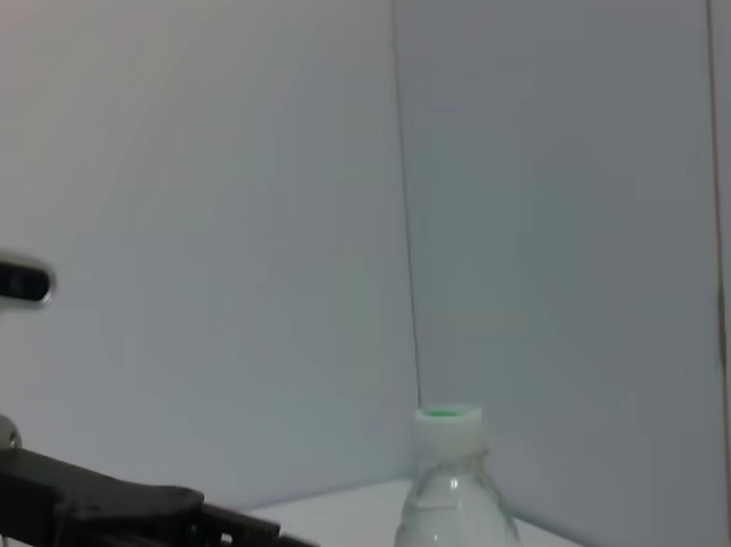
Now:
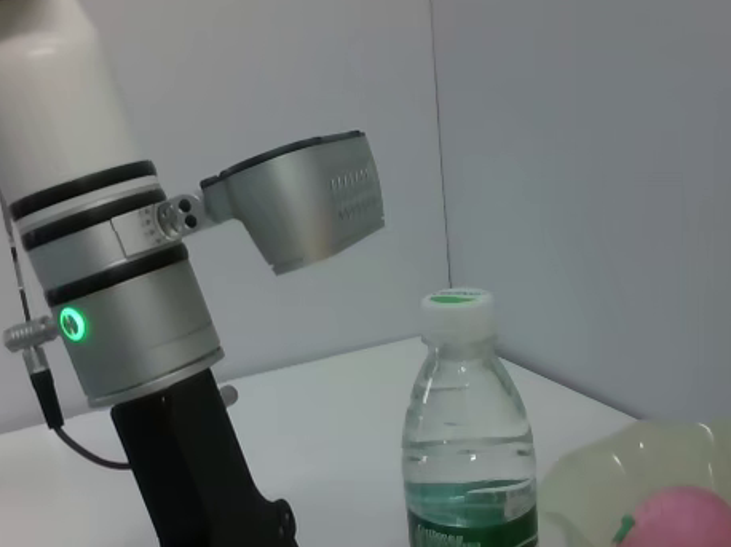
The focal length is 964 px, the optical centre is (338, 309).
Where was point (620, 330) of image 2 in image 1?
[596, 468]
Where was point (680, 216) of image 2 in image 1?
[651, 352]
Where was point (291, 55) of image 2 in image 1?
[272, 201]
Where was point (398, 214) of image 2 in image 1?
[373, 355]
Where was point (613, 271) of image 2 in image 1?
[588, 409]
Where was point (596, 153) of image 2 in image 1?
[567, 294]
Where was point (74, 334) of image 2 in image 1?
moved
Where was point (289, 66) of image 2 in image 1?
[270, 211]
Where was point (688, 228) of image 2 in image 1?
[660, 365]
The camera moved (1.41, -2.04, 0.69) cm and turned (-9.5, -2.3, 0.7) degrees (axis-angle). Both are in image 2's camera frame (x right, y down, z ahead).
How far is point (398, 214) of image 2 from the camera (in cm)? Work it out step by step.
Match in image 1: (373, 355)
Lens distortion: small
With the camera's turn undone = (373, 355) rotated by (9.5, 2.3, -0.7) degrees = (412, 194)
Shift in y = 194 - 214 = -20 px
Pixels from centre = 194 - 309 = -115 px
Depth = (focal length × move down - pixels from centre × move ahead) / shift = (964 × (-2.04) - (-115) × 0.69) / (-20) = (-1966.56 - (-79.35)) / (-20) = -1887.21 / (-20) = 94.4 cm
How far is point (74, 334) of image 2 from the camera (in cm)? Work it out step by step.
Match in image 1: it moved, so can't triangulate
Depth by eye ≈ 34.5 cm
